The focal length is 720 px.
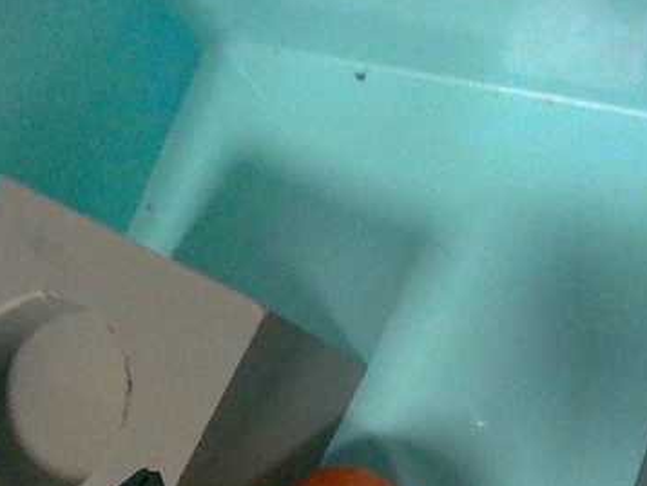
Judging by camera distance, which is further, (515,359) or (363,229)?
(363,229)

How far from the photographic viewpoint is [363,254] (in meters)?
0.25

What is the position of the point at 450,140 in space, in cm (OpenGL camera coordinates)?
(4.4, 3.5, -25.3)

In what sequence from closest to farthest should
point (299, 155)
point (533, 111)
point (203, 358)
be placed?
point (203, 358), point (533, 111), point (299, 155)

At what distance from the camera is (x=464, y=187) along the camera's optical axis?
24.6 cm

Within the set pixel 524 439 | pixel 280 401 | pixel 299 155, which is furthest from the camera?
pixel 299 155

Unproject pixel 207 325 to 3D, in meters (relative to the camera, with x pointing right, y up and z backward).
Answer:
(-0.026, -0.019, -0.166)

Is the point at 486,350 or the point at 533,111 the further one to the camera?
the point at 533,111

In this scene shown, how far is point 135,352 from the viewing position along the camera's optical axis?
17.0 centimetres

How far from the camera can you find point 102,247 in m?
0.18

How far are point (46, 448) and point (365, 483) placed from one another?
8.7cm

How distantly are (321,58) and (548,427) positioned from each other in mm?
159

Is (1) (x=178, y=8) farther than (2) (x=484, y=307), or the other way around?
(1) (x=178, y=8)

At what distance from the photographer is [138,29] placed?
265 mm

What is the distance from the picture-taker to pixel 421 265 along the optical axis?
0.792 feet

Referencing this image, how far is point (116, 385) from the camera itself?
0.590 ft

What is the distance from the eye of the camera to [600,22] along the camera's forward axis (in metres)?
0.20

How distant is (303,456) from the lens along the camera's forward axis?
21.3cm

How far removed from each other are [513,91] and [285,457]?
0.14m

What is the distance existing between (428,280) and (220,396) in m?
0.10

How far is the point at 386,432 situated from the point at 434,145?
0.329 feet

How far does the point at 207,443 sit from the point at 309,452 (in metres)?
0.06

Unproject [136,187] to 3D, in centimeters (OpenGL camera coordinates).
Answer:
(-7.0, 2.0, -27.9)
